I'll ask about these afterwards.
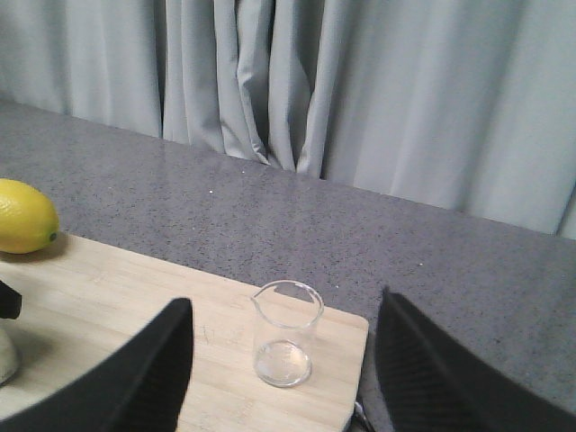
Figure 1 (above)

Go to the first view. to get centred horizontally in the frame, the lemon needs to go right.
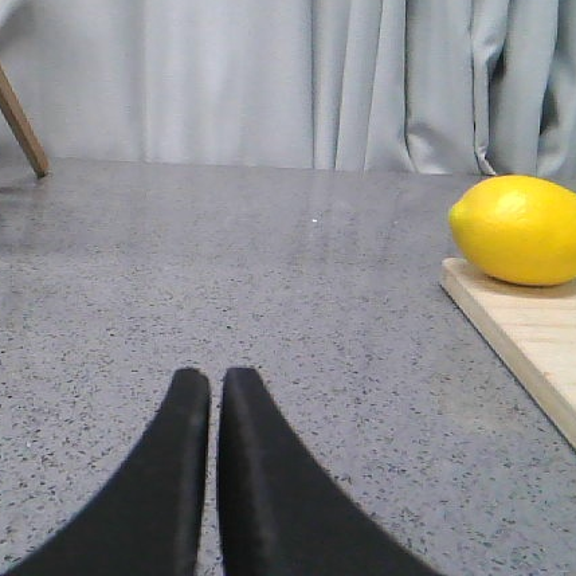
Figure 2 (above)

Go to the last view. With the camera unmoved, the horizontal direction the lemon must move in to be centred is left.
